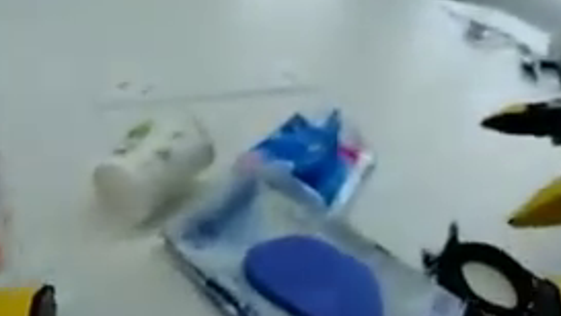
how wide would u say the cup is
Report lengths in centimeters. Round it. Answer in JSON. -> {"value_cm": 6}
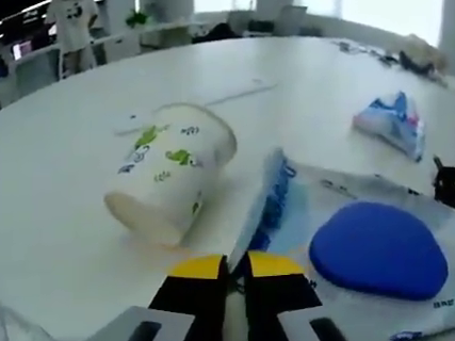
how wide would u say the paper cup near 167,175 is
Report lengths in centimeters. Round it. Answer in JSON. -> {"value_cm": 6}
